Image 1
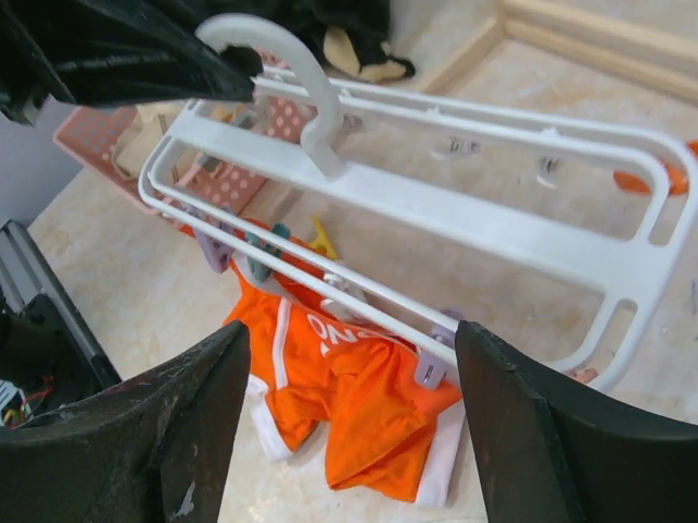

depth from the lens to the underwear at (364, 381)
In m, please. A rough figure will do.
About 0.32 metres

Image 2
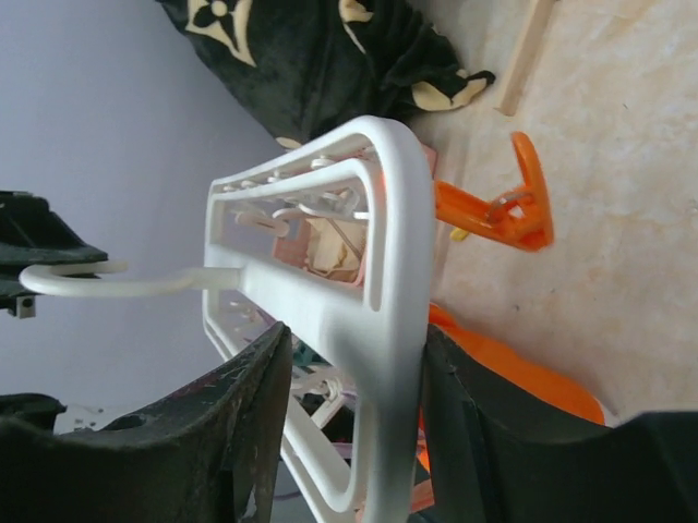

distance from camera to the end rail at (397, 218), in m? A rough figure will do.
About 0.13 metres

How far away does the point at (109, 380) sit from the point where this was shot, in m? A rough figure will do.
About 0.79 metres

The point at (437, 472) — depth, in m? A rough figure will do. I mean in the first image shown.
About 0.31 metres

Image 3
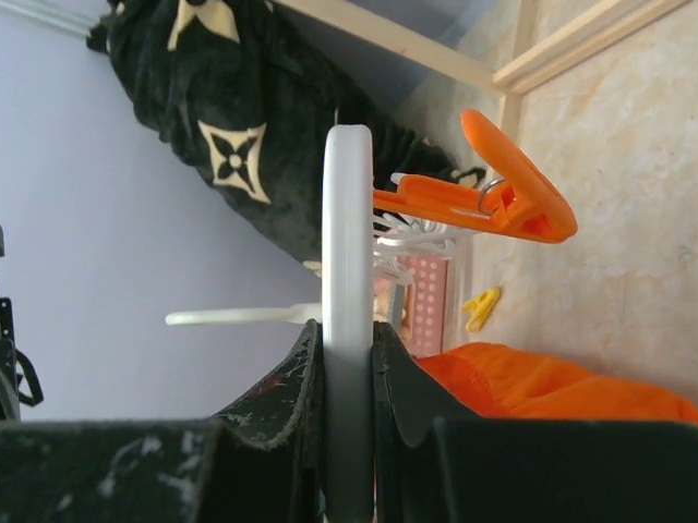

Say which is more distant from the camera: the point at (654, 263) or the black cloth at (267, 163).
The black cloth at (267, 163)

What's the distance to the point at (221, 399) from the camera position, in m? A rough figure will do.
About 0.84 metres

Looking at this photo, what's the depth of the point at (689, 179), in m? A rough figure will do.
About 0.33 metres

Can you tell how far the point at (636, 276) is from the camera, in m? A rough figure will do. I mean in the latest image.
About 0.35 metres

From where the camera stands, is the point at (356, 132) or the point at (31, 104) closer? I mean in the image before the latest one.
The point at (356, 132)

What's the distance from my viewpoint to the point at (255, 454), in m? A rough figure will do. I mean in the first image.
About 0.37 metres

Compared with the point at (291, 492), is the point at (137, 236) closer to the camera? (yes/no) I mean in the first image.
No

